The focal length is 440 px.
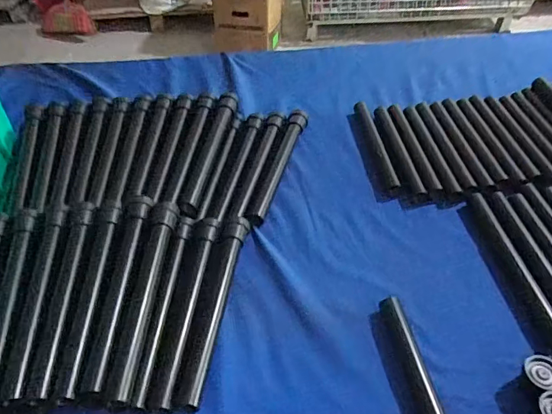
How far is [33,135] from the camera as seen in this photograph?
2.265 ft

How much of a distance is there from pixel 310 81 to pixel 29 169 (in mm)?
521

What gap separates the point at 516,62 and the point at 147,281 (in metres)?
0.823

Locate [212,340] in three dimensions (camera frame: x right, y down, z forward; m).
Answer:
(-0.071, 0.148, 0.492)

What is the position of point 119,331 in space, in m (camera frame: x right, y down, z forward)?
(-0.166, 0.132, 0.470)

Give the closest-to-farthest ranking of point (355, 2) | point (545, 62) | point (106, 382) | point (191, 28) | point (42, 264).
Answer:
1. point (106, 382)
2. point (42, 264)
3. point (545, 62)
4. point (355, 2)
5. point (191, 28)

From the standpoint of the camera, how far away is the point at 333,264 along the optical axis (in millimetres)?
574

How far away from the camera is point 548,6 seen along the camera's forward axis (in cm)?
234.1

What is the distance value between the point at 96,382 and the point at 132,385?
3.5 centimetres

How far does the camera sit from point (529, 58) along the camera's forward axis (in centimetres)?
88.7

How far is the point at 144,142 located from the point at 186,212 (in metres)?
0.164

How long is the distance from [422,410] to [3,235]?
52.3cm

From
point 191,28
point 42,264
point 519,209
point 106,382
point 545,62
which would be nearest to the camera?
point 106,382

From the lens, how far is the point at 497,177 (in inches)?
24.99

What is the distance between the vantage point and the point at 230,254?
56.8cm

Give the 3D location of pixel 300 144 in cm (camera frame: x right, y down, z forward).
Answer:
(4.1, -10.2, 72.8)

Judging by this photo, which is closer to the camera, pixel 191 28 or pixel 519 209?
pixel 519 209

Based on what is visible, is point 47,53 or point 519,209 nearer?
point 519,209

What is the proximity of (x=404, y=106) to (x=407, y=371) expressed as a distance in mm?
493

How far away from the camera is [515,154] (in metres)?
0.677

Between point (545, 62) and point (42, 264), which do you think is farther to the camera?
point (545, 62)

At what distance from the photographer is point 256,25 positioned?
2061mm

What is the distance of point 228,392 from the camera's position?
46.0 centimetres
